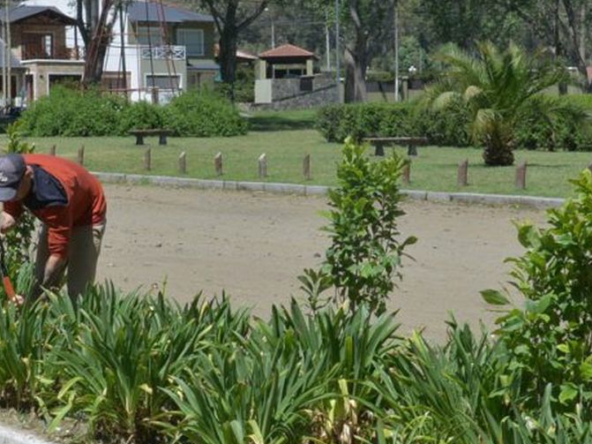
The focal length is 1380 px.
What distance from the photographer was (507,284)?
486 inches

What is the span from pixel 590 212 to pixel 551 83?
874 inches

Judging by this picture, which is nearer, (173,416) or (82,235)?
(173,416)

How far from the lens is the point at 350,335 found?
6.59 meters

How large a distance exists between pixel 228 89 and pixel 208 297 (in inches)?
1735

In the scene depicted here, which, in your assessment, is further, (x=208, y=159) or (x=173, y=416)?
(x=208, y=159)

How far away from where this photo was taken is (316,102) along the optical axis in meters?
79.4

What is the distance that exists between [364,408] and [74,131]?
39.4 meters

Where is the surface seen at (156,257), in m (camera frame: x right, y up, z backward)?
(-1.50, -0.38, -14.81)

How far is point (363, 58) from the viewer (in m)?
63.9

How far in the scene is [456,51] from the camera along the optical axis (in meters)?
27.6

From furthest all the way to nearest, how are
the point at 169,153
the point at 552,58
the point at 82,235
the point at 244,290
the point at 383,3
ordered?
1. the point at 383,3
2. the point at 169,153
3. the point at 552,58
4. the point at 244,290
5. the point at 82,235

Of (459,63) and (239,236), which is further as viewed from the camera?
(459,63)

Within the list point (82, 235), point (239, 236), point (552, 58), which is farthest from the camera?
point (552, 58)

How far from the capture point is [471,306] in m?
11.3

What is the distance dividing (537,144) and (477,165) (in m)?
6.97

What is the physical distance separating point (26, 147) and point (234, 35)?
53.4 meters

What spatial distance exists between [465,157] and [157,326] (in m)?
24.1

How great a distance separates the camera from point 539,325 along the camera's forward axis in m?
5.55

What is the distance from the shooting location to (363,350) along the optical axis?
6.58 metres

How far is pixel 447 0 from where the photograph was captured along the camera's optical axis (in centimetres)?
6506

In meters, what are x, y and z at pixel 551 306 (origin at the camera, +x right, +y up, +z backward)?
(1.02, -0.34, -5.50)

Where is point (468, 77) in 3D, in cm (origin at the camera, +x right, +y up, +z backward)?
(339, 284, -2690)
